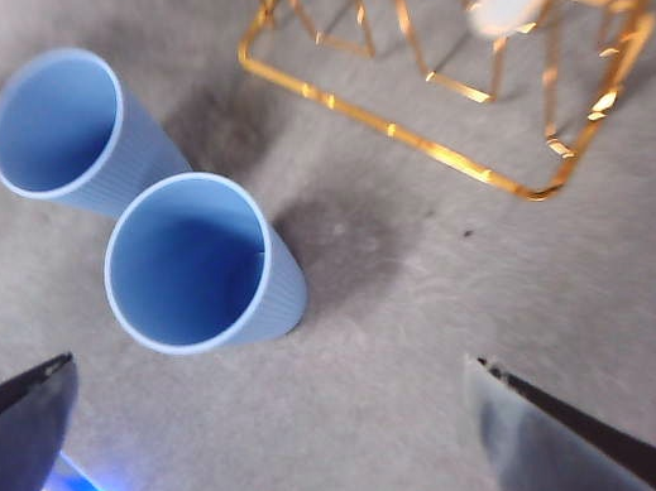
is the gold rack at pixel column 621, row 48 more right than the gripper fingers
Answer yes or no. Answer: yes
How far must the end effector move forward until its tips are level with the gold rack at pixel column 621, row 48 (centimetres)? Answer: about 19.1 centimetres
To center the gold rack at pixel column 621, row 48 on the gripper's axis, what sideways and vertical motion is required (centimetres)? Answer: 16.3 centimetres right / 6.8 centimetres up
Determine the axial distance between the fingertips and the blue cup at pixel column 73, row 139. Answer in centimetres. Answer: about 25.6 centimetres
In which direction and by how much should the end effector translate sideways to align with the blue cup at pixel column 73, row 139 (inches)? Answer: 5.2 inches left
